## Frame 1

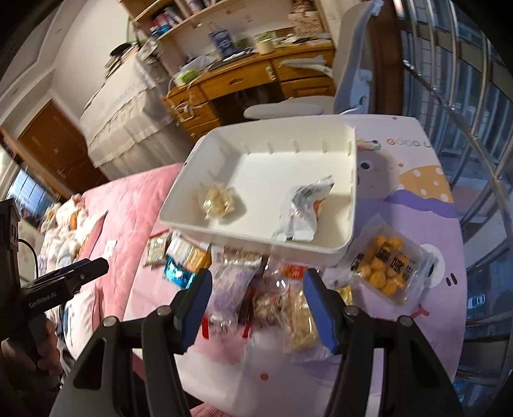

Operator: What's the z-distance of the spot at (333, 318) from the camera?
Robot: 7.5 centimetres
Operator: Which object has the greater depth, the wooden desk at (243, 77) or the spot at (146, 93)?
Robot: The spot at (146, 93)
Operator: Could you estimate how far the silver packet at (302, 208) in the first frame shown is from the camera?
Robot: 25.4 centimetres
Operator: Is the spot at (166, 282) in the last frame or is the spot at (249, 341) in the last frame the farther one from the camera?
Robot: The spot at (166, 282) in the last frame
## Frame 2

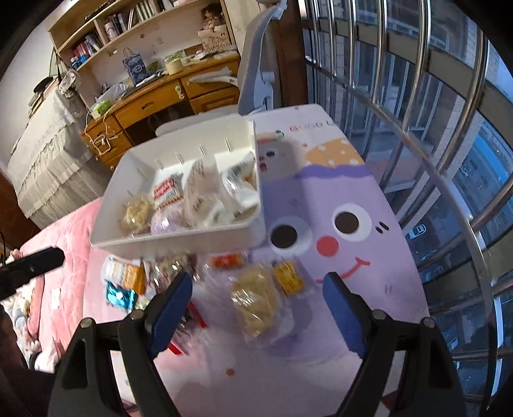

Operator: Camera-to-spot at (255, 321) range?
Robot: 21.3 centimetres
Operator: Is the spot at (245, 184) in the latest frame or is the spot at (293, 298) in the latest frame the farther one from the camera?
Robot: The spot at (245, 184) in the latest frame
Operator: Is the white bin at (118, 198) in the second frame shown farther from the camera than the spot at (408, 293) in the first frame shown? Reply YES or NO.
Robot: YES
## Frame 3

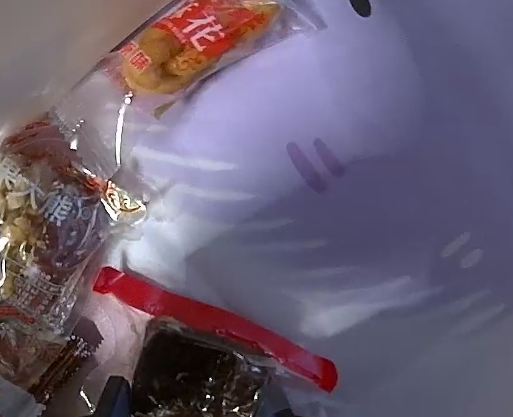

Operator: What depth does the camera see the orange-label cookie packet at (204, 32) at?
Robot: 10.9 centimetres
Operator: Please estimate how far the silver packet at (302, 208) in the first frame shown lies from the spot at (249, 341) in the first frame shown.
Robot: 20.7 centimetres
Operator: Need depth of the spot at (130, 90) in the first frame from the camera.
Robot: 104.9 centimetres
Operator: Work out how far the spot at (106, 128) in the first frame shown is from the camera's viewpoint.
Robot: 135.9 centimetres
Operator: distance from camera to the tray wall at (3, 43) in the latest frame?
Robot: 11.0 centimetres
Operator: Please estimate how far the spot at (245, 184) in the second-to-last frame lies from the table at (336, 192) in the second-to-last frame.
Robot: 15.4 centimetres
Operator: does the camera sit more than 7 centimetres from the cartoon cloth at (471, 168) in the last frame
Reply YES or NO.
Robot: YES
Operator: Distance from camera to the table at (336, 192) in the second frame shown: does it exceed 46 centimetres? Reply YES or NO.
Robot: NO
